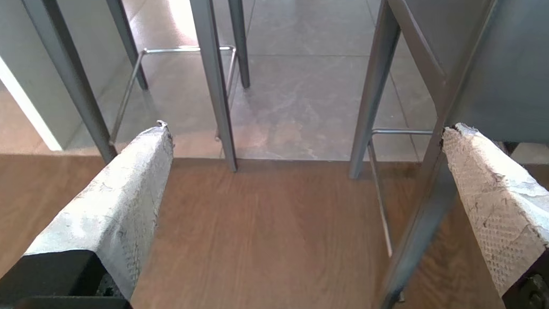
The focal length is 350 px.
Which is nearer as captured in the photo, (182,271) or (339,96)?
(182,271)

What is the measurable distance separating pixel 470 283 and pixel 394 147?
1.420 feet

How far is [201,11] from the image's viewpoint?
0.666 metres

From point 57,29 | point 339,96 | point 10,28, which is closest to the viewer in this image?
point 57,29

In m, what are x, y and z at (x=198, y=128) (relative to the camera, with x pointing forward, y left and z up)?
(1.134, 0.251, 0.087)

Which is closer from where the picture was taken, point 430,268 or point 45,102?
point 430,268

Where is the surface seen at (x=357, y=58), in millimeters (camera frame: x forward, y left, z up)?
(1406, -341, 397)

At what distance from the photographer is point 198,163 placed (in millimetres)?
1028

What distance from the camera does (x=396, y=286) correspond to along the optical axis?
0.574 metres

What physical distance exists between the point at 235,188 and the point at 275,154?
0.166 metres

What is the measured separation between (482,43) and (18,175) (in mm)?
1188

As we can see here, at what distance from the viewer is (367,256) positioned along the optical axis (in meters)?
0.813

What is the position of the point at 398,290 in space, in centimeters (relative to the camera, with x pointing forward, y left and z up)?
(58.2, -21.3, -23.2)

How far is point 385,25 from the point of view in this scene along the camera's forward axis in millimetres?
635

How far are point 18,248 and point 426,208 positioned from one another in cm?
94.4

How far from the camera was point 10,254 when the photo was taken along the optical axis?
0.840 meters

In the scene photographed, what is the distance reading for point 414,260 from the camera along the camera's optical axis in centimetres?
50.9

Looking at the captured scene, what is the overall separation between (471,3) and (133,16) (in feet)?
5.439

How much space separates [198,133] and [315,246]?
53.4 cm

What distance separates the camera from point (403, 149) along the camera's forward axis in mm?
1044

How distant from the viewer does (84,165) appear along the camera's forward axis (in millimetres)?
1026

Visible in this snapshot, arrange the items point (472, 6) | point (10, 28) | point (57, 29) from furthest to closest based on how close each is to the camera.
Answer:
point (10, 28)
point (57, 29)
point (472, 6)
